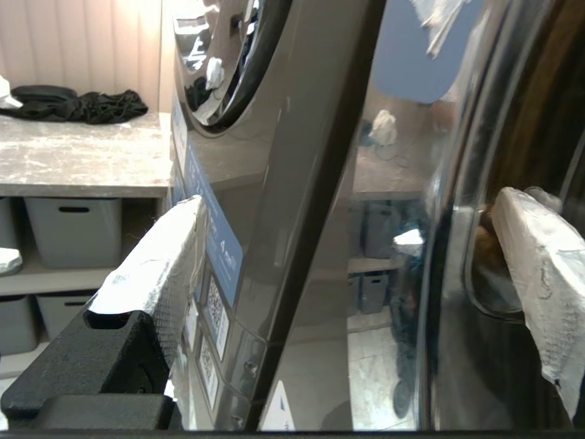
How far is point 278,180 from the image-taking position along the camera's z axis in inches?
13.62

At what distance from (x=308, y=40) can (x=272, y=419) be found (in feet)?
0.930

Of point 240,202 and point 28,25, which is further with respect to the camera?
point 28,25

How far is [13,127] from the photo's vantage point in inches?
48.28

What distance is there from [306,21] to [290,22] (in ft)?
0.047

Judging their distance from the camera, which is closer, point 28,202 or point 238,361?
point 238,361

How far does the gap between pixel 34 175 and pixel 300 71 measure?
1000mm

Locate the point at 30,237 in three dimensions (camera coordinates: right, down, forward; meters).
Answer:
(-0.848, 0.059, 1.341)

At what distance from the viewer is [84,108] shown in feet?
4.189

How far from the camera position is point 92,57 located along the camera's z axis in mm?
1306

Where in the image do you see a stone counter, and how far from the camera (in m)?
(49, 158), 1.116 m

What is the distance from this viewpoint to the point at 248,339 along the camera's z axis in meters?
0.450

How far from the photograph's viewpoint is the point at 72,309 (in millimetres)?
1303

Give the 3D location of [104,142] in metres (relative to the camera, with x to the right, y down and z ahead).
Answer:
(-0.552, -0.226, 1.206)

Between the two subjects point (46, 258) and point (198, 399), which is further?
point (46, 258)

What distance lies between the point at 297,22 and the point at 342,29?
0.039m

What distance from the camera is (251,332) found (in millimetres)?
441

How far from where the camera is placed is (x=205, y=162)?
1.582ft
